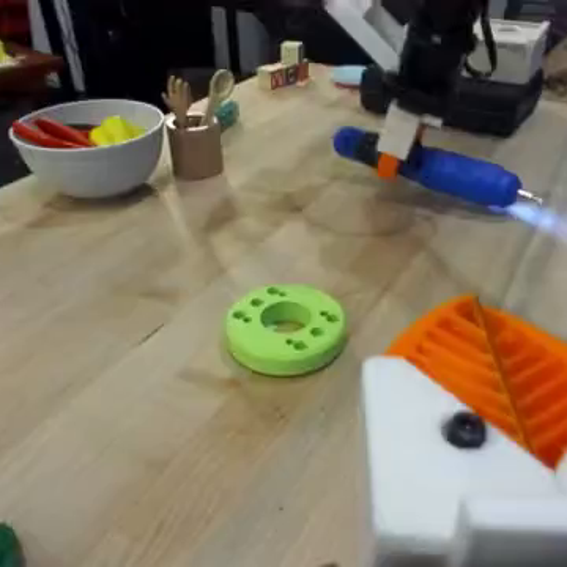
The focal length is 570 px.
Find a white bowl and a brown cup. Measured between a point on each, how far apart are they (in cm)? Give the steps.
White bowl: at (93, 172), depth ≈ 56.3 cm
Brown cup: at (194, 142), depth ≈ 63.5 cm
Offset across the image ≈ 9.4 cm
Depth offset = 63.5 - 56.3 = 7.2 cm
Straight-line distance = √(offset across the image² + depth offset²) = √(9.4² + 7.2²) = 11.8 cm
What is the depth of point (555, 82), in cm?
119.5
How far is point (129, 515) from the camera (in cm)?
31.4
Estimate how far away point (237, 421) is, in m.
0.369
